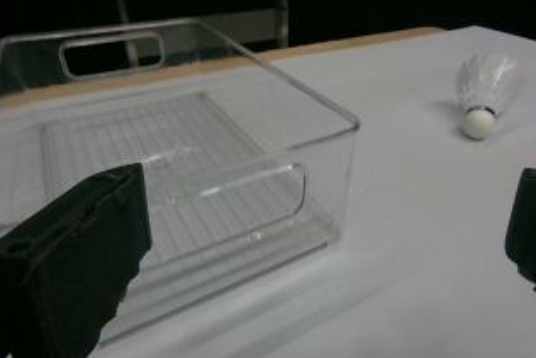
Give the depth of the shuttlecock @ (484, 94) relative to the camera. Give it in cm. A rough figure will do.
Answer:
Roughly 33cm from the viewpoint.
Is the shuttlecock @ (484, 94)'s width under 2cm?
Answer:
No.
